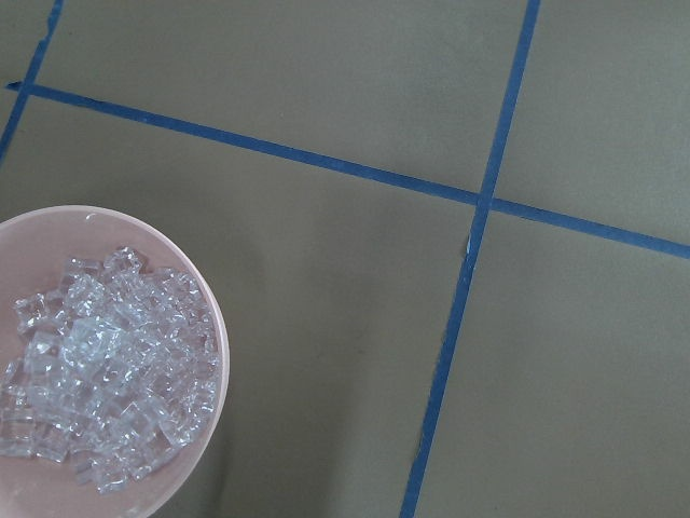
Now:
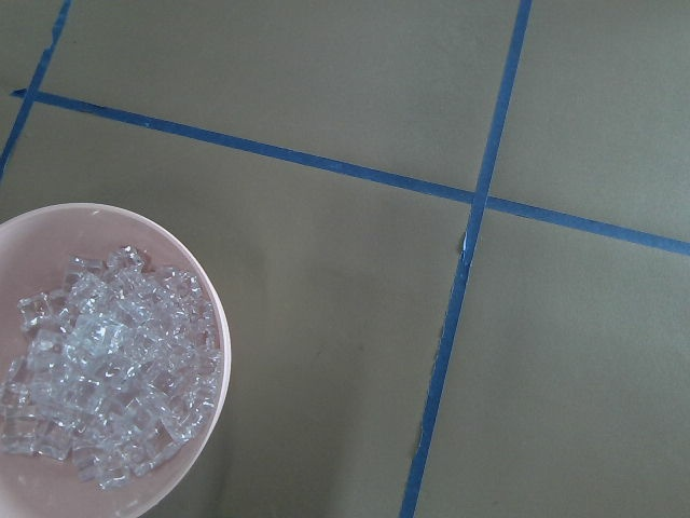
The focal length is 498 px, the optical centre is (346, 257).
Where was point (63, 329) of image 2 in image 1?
[60, 331]
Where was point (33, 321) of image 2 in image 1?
[30, 322]
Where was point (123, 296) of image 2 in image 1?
[120, 298]
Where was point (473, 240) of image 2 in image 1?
[477, 242]
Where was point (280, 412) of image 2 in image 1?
[280, 416]
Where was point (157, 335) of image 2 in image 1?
[155, 338]
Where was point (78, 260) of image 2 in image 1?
[74, 261]
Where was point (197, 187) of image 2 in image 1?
[196, 185]
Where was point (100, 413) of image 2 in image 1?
[98, 417]
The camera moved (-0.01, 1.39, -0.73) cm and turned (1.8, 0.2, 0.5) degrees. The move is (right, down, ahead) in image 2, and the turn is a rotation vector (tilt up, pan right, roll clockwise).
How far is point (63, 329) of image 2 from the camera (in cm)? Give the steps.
In image 1: (60, 331)
Lens distortion: small
Without the rotation = (60, 331) rotated by (-1.8, -0.2, -0.5) degrees = (57, 350)
Parallax in y = 350 − 329 = 21 px
Pixels from centre = 350 − 257 = 93 px
Depth = (focal length × move down − pixels from centre × move ahead) ÷ parallax = (498 × 1.39 − 93 × (-0.73)) ÷ 21 = (692.22 − (-67.89)) ÷ 21 = 760.11 ÷ 21 = 36.2 cm
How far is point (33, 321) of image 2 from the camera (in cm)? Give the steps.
In image 1: (30, 322)
Lens distortion: small
Without the rotation = (30, 322) rotated by (-1.8, -0.2, -0.5) degrees = (27, 341)
Parallax in y = 341 − 321 = 20 px
Pixels from centre = 341 − 257 = 84 px
Depth = (focal length × move down − pixels from centre × move ahead) ÷ parallax = (498 × 1.39 − 84 × (-0.73)) ÷ 20 = (692.22 − (-61.32)) ÷ 20 = 753.54 ÷ 20 = 37.7 cm
